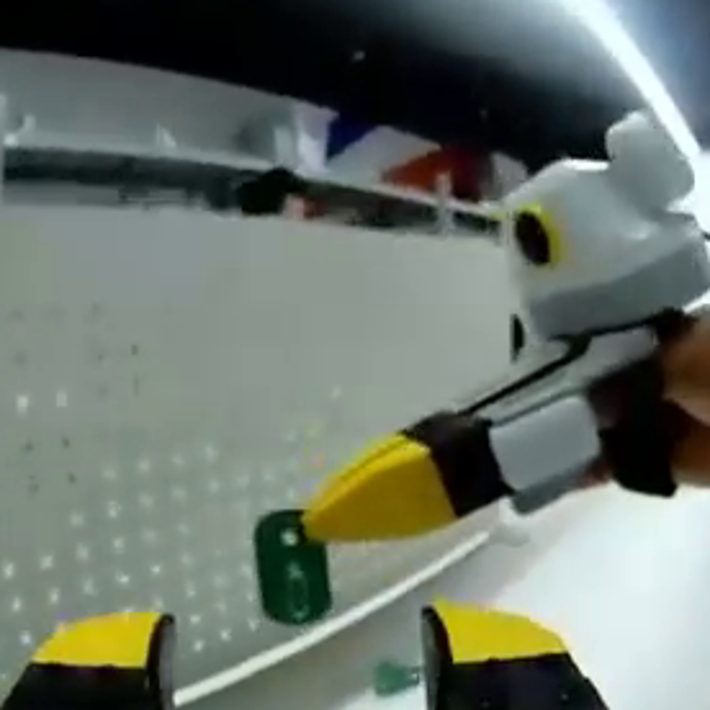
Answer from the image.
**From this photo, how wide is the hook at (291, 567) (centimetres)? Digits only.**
2.3

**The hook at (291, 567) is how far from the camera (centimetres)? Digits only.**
16.5

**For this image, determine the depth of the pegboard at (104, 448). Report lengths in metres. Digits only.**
0.333

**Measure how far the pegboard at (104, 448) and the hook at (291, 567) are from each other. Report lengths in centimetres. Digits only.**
20.7

